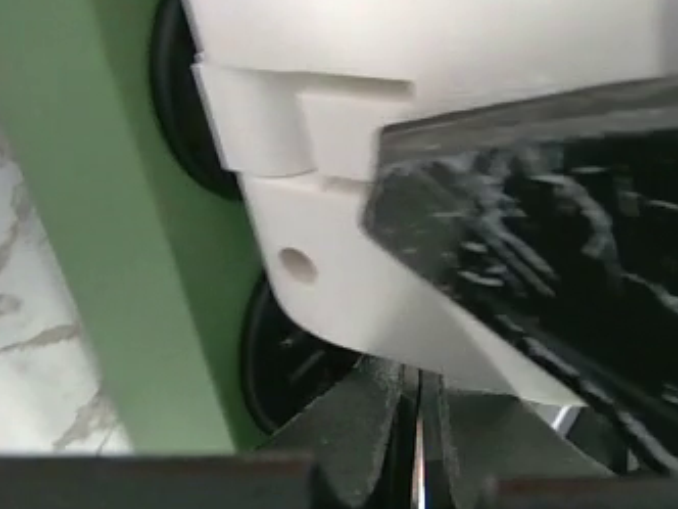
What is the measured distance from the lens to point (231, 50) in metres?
0.087

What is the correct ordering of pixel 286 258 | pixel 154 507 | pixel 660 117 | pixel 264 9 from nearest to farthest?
1. pixel 154 507
2. pixel 660 117
3. pixel 264 9
4. pixel 286 258

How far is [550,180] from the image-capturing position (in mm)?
66

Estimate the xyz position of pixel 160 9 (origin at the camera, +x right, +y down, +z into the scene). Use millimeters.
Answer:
(-21, -30, 98)

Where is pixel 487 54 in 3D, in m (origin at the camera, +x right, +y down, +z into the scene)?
(0.013, -0.018, 0.070)

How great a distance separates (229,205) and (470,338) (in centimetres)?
4.1

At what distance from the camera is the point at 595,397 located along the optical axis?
75mm

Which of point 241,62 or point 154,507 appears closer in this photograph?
point 154,507

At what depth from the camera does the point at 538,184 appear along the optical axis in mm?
67

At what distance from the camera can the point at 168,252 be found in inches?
4.17

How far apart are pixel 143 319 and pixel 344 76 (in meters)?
0.051

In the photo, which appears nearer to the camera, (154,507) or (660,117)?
(154,507)

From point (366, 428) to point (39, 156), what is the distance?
5.9cm

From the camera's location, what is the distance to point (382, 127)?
8.0cm

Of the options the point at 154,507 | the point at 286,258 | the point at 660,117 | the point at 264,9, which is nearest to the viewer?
the point at 154,507

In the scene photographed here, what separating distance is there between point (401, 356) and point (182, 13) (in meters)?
0.050

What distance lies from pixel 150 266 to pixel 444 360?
0.042 metres

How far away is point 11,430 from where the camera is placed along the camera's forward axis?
133mm

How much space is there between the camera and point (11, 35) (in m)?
0.103

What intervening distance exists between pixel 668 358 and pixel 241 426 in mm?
71

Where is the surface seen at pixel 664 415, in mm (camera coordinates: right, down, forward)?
(30, 15, 71)

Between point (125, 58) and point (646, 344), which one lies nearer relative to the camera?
point (646, 344)

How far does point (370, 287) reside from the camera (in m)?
0.094
